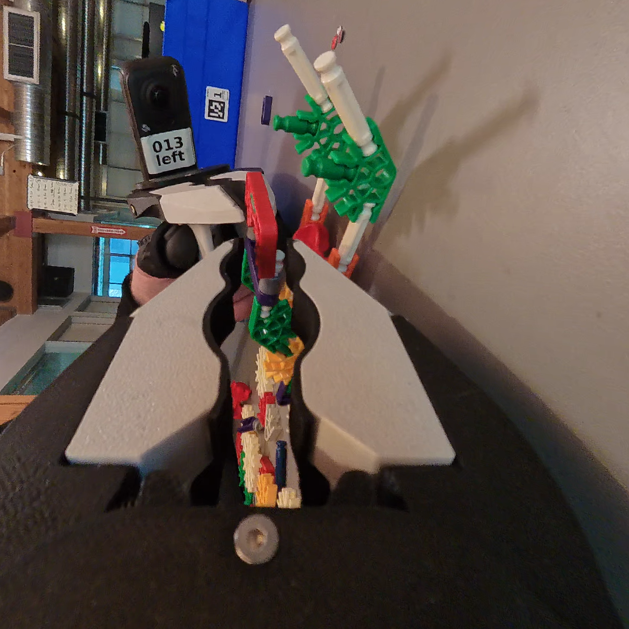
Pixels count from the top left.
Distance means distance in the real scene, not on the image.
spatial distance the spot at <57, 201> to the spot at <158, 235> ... 2.802 m
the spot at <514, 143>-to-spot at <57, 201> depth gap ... 2.236 m
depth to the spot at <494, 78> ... 0.099 m
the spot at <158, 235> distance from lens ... 0.225 m
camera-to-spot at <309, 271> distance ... 0.112 m
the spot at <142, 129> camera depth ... 0.249 m
